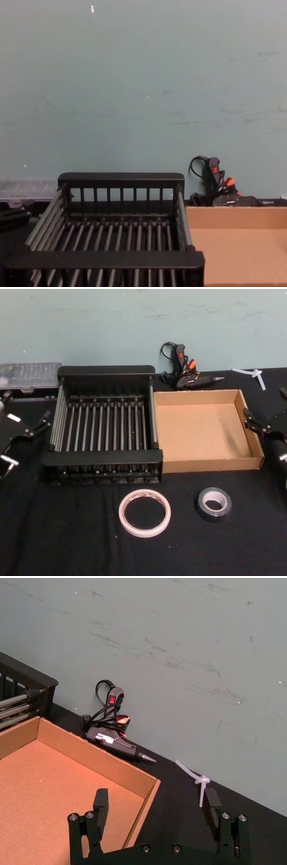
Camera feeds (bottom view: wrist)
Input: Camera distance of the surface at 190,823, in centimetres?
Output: 32.1 centimetres.
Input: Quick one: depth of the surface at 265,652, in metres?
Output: 0.326 metres.
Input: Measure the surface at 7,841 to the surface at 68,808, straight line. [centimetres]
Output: 6.8 centimetres.
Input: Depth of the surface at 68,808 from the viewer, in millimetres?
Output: 275 millimetres.
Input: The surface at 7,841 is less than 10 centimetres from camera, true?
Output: No.
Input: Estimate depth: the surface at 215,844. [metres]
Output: 0.303 metres.
